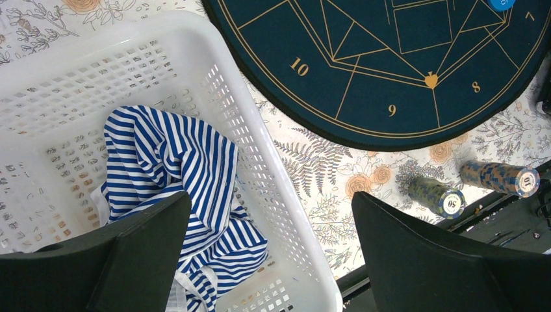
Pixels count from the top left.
| the white basket located at (157,63) lateral position vs fingertips | left by 11.6 centimeters |
| the white basket located at (157,63) depth along approach from the gripper tips | 16.6 centimeters |
